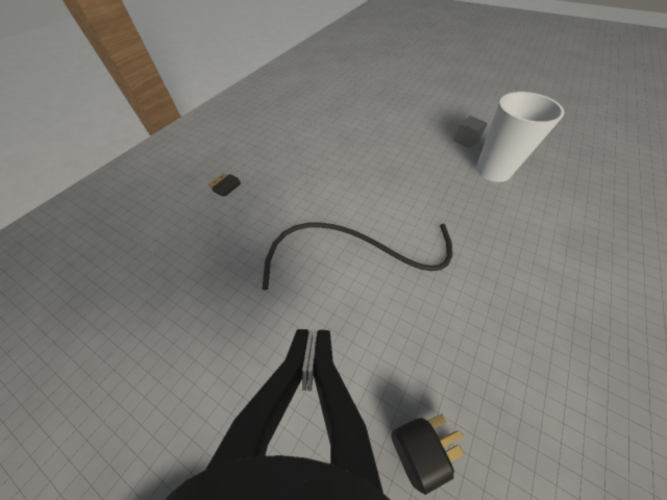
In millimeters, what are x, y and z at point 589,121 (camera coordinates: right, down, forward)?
(435, -219, 455)

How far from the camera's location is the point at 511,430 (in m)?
0.22

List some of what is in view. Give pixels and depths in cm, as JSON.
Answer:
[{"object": "cup", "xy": [516, 132], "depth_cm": 31.3}, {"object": "plug", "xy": [426, 452], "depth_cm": 18.0}, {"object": "block", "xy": [470, 131], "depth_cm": 40.6}]

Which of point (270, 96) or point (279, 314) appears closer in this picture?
point (279, 314)

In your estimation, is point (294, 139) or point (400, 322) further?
point (294, 139)

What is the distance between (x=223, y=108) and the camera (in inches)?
19.92

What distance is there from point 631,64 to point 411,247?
0.71 m

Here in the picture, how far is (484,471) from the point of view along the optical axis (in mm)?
204

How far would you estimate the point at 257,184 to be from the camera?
15.25 inches

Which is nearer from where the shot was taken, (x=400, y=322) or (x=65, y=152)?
(x=400, y=322)

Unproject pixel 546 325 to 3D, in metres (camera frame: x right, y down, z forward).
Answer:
(0.210, 0.075, 0.265)

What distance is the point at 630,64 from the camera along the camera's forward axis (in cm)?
56.8

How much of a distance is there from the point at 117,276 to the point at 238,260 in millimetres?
137

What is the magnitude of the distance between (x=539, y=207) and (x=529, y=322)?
16.9cm

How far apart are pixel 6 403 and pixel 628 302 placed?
0.60 meters

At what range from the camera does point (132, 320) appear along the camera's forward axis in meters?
0.28

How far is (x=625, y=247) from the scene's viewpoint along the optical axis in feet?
1.03

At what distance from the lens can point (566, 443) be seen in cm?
21.3
